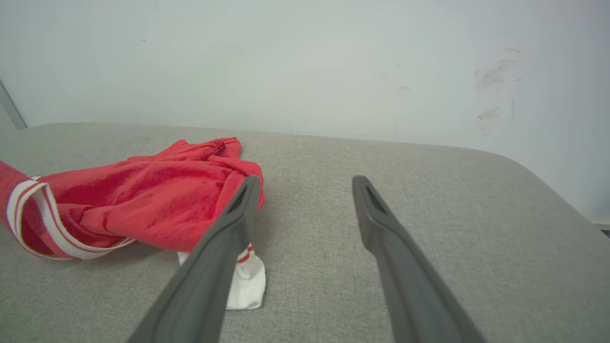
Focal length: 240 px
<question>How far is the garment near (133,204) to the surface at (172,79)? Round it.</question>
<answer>About 21 inches</answer>
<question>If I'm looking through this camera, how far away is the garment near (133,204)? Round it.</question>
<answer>About 8 inches</answer>
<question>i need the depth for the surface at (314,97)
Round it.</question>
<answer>About 23 inches</answer>
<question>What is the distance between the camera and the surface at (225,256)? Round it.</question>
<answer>About 3 inches</answer>
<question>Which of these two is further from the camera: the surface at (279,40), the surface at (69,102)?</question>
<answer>The surface at (69,102)</answer>
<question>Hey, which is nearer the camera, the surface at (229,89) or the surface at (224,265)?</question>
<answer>The surface at (224,265)</answer>
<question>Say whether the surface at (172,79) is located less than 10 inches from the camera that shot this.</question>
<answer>No</answer>
